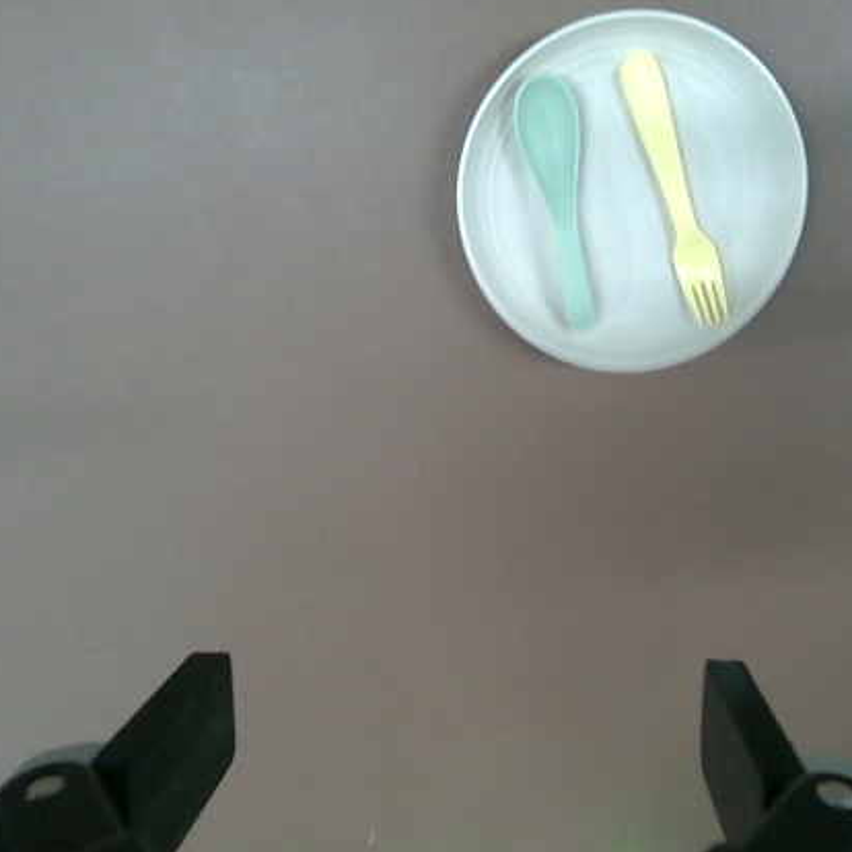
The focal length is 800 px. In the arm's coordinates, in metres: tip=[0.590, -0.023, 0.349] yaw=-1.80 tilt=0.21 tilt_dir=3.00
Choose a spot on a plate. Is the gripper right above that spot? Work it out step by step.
Plate: at (758, 190)
Where the gripper would land: (491, 337)
Offset right in the image ≈ 0.161 m
Offset up in the image ≈ 0.088 m
Image right, in the arm's axes = (cos(yaw), sin(yaw)) = (cos(-1.80), sin(-1.80)) = (-0.227, -0.974)
Image up, in the arm's axes = (-sin(yaw), cos(yaw)) = (0.974, -0.227)
Move = offset right × image right + offset up × image up = 0.161 × (-0.227, -0.974) + 0.088 × (0.974, -0.227) = (0.049, -0.177) m
New position = tip + move = (0.590, -0.023) + (0.049, -0.177) = (0.639, -0.200) m
Length of the move = √(0.049² + (-0.177)²) = 0.184 m
Lined up (within 0.02 m)? 0.184 ≥ 0.02, so no
